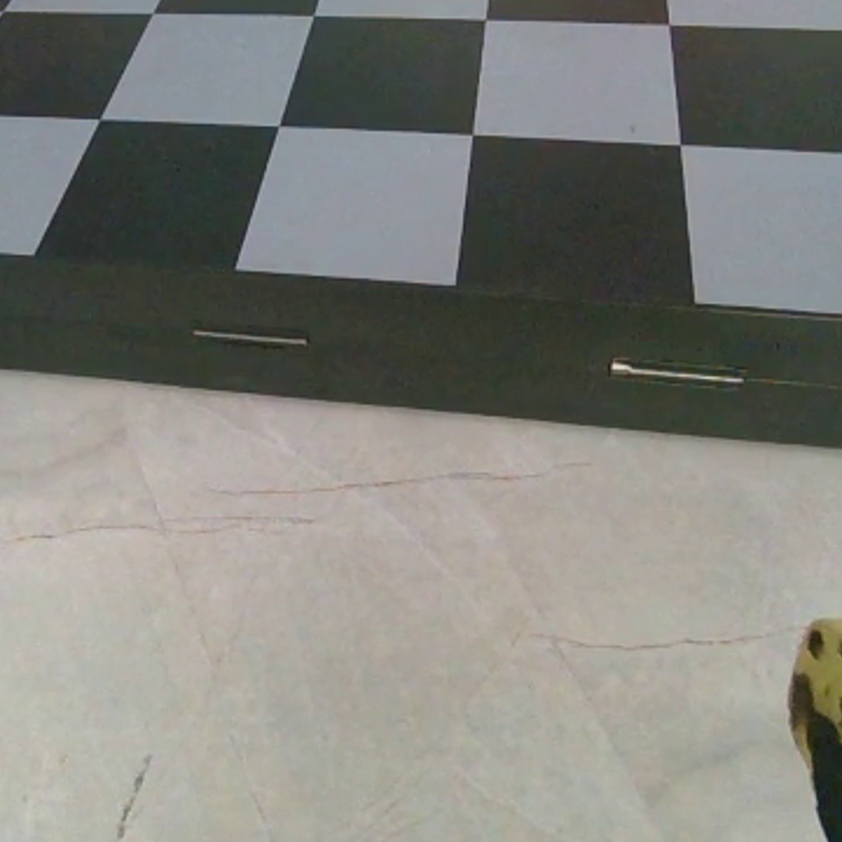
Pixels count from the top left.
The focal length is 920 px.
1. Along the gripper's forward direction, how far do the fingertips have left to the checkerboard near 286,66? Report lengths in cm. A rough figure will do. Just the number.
14
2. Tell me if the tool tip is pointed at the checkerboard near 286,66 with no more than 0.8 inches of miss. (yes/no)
No.
